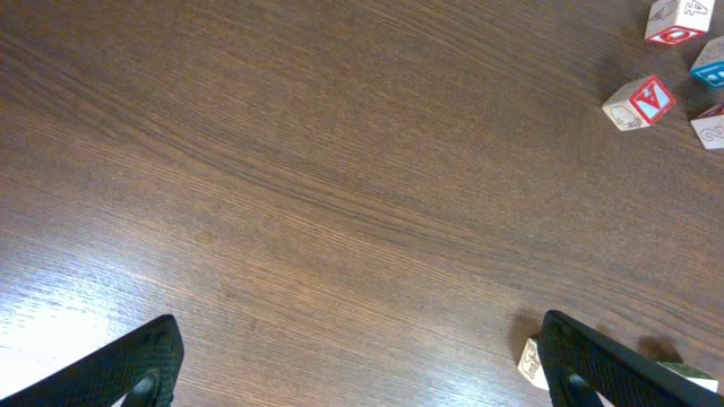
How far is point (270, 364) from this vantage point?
317 millimetres

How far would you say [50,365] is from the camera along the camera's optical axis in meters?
0.306

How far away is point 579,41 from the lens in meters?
0.318

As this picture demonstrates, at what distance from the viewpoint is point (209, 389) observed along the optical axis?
315 millimetres

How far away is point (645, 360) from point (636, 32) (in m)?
0.363

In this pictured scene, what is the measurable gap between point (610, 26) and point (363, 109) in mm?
230

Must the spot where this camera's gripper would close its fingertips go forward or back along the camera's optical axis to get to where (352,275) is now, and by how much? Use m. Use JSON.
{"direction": "forward", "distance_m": 0.222}

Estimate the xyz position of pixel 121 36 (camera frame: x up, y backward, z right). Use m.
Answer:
(0.136, -0.295, -0.196)

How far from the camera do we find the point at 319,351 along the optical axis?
12.55 inches

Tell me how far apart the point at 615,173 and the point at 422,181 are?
17.6cm

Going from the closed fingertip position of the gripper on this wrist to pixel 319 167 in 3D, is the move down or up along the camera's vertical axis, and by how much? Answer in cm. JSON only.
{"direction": "up", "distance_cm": 6.4}

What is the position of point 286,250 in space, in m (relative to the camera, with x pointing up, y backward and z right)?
(-0.039, -0.312, -0.065)

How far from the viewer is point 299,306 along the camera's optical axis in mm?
315

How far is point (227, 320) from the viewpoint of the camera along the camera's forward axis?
1.025 ft

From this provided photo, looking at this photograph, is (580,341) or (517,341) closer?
(580,341)

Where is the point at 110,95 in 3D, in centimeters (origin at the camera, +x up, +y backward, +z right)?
(8.9, -29.7, -20.6)

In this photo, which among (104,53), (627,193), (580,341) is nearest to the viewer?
(580,341)

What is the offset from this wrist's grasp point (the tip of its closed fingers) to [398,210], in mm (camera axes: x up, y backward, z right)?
(28, -221, 32)

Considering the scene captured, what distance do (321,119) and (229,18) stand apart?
0.365 feet

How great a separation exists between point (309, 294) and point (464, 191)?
0.161 m

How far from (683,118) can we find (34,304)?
58.6cm

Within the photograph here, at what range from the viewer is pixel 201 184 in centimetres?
30.5

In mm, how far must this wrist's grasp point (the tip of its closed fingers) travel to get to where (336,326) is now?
236

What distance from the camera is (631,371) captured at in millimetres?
67

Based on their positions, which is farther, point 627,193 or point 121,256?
point 627,193

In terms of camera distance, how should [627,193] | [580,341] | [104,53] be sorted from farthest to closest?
[627,193] → [104,53] → [580,341]
